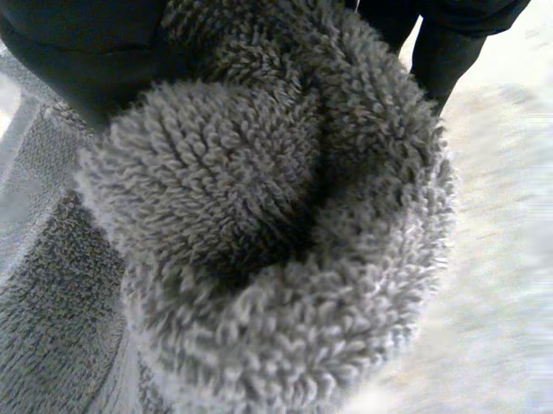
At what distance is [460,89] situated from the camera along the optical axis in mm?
508

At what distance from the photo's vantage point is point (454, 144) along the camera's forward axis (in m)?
0.504

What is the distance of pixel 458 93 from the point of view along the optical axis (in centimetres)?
50.8

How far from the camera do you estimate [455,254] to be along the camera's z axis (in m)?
0.488

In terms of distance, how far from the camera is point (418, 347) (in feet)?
1.582
